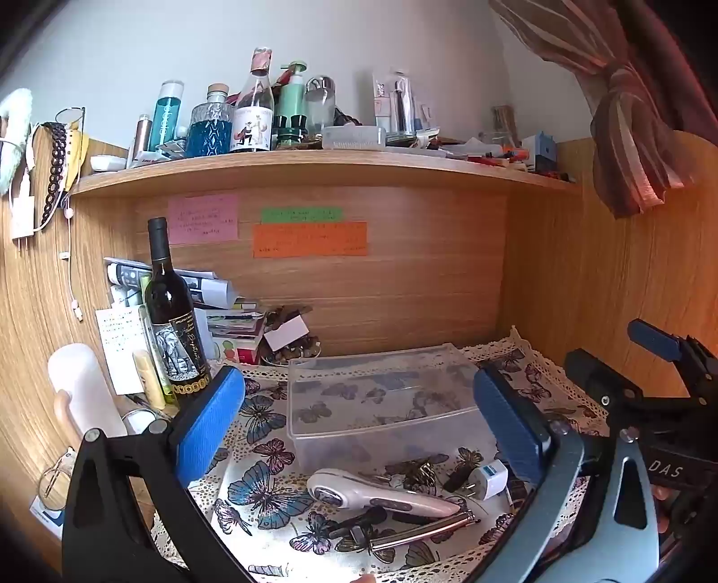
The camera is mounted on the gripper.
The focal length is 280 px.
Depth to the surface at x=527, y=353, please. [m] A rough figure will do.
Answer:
About 0.47 metres.
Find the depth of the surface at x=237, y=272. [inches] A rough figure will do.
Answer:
About 19 inches.
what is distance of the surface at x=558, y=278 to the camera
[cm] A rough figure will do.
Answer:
About 40 centimetres.
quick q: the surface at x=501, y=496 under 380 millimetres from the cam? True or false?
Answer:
True.
